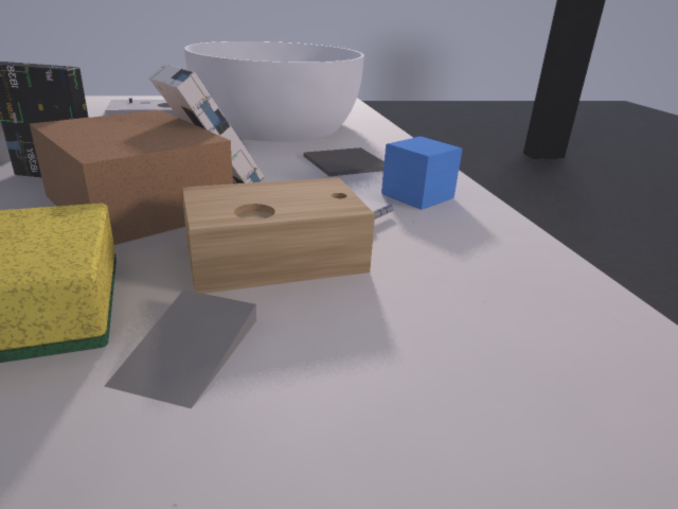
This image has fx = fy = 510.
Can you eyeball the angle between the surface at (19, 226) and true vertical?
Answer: 90 deg
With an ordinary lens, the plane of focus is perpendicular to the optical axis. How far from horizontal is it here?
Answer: 63 deg
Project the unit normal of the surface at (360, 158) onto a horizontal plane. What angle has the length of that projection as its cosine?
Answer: 90 deg
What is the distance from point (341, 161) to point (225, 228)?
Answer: 260 millimetres
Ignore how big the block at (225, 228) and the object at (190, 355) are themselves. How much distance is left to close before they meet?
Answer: 12 millimetres
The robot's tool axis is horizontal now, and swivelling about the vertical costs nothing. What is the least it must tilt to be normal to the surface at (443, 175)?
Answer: 0 deg
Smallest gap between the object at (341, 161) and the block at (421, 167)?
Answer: 43 millimetres
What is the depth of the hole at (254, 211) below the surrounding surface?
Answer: 5 millimetres
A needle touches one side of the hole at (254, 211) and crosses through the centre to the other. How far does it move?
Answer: 24 millimetres
